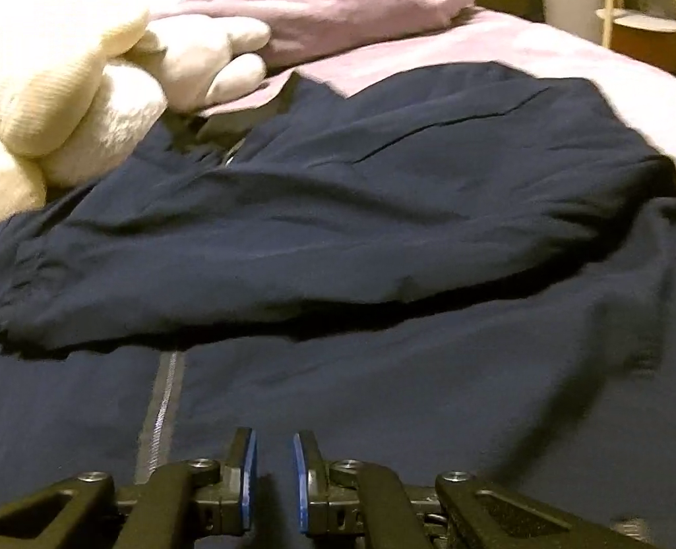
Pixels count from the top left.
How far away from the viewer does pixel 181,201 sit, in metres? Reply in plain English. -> Along the camera's viewing axis, pixel 181,201 is 0.314 m out.
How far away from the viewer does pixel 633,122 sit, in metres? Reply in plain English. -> Along the camera's viewing axis, pixel 633,122 is 0.350 m out.
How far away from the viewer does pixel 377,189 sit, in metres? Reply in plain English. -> Along the camera's viewing axis, pixel 377,189 is 0.302 m out.
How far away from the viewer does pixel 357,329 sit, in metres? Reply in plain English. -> Along the camera's viewing axis, pixel 357,329 is 0.231 m out.
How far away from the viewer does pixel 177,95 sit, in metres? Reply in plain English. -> Along the camera's viewing axis, pixel 177,95 is 0.610 m out.
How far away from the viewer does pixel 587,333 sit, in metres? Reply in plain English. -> Along the camera's viewing axis, pixel 587,333 is 0.176 m out.
